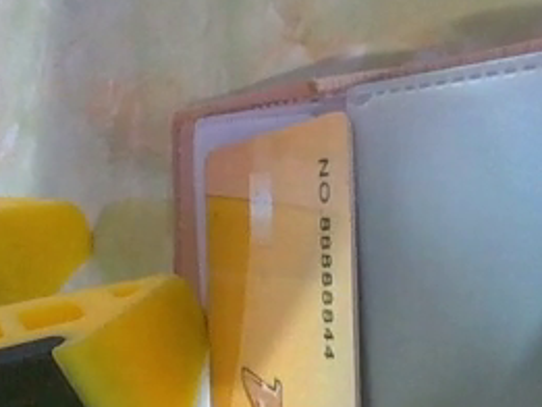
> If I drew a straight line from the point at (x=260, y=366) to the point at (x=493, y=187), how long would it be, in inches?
About 2.4 in
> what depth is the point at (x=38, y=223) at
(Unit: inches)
About 8.6 in
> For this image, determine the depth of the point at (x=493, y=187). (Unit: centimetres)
About 9.4 cm
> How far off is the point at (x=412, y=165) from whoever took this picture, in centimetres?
About 10.7 cm
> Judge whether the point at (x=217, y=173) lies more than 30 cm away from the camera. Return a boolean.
False
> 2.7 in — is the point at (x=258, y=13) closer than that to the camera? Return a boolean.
False
